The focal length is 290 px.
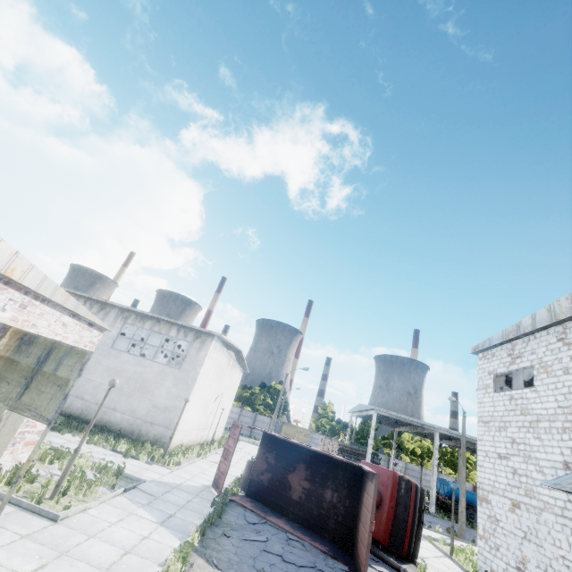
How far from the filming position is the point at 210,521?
9.82 meters

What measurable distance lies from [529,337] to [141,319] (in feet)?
80.1

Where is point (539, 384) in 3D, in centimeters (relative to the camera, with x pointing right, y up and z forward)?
(1152, -449, 1300)

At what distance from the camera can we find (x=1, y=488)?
7922mm

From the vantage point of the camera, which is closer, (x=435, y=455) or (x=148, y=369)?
(x=148, y=369)

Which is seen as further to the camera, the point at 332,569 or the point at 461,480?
the point at 461,480

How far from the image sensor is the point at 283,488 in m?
13.4

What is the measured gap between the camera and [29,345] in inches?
296

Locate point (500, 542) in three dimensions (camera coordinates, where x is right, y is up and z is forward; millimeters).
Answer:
(9630, -11560, 12867)

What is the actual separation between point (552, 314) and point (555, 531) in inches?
331

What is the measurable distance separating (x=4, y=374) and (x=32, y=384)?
889 millimetres

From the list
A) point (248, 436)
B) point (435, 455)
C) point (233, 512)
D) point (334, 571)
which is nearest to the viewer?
point (334, 571)

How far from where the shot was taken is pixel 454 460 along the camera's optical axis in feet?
186

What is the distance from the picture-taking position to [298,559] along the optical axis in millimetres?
9320

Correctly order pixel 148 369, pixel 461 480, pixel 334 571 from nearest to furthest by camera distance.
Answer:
pixel 334 571, pixel 148 369, pixel 461 480

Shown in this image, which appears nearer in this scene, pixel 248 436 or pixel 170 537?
pixel 170 537

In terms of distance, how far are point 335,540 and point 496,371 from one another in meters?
12.1

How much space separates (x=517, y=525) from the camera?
40.0ft

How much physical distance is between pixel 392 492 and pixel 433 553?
19.7 feet

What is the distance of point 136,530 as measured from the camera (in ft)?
26.3

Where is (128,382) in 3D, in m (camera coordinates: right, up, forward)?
(-10.97, -6.68, 19.89)

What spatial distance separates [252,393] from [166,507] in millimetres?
46383

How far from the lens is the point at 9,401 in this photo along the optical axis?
690 cm
